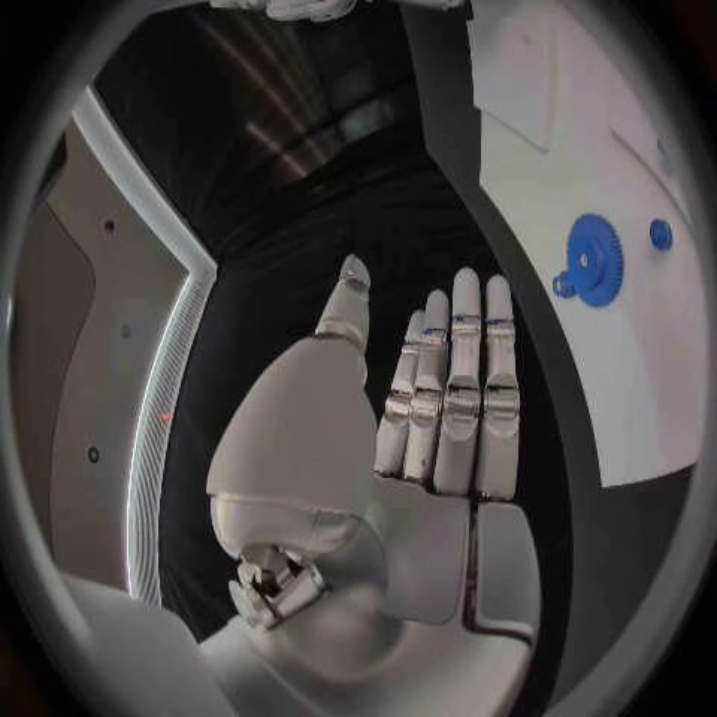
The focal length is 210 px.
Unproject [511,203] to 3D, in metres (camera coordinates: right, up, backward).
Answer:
(0.188, 0.153, -0.179)

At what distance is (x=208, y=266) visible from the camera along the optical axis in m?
1.33

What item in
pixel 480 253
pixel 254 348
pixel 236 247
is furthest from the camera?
pixel 236 247

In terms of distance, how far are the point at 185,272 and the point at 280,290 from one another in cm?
95.7

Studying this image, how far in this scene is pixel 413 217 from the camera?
0.85 meters

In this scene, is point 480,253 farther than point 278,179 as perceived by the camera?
No

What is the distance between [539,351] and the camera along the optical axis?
19.4 centimetres

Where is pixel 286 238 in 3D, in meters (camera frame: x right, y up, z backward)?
(-0.473, 0.619, -1.162)

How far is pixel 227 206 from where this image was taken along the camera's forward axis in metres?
1.10

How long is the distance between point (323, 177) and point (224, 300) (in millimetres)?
939

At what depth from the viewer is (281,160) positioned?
3.087 ft

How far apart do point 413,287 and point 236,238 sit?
1392mm

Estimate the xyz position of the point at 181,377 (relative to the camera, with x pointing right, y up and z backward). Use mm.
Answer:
(-1275, -108, -1111)

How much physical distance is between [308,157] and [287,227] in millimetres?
395

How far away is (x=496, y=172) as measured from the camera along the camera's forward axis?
190 millimetres

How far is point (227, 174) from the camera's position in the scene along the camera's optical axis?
93.1 centimetres

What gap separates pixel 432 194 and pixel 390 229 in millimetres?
283

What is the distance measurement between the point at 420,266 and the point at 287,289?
0.67 meters

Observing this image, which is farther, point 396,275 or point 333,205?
point 333,205

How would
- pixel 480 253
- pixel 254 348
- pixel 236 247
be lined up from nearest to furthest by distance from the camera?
pixel 480 253, pixel 254 348, pixel 236 247

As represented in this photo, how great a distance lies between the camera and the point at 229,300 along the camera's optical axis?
3.892ft

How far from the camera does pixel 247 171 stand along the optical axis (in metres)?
0.95
